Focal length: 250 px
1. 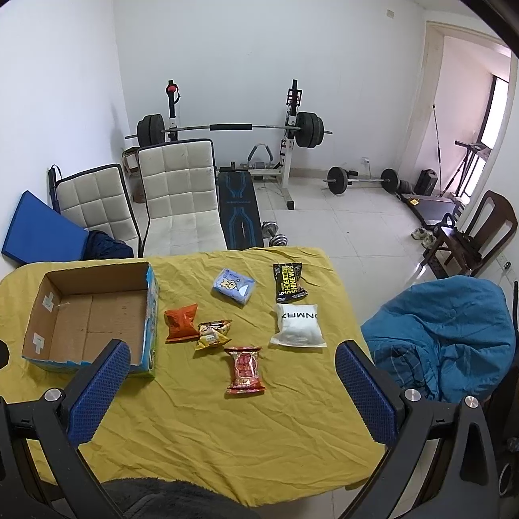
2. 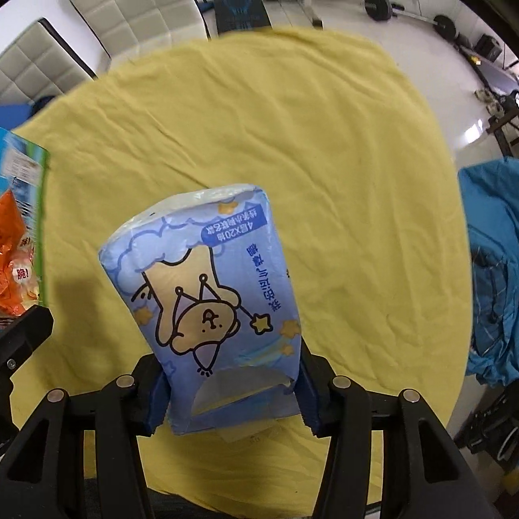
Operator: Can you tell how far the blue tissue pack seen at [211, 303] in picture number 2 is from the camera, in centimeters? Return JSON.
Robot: {"value_cm": 7.8}
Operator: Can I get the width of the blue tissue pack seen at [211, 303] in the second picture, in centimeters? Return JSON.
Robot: {"value_cm": 5.4}
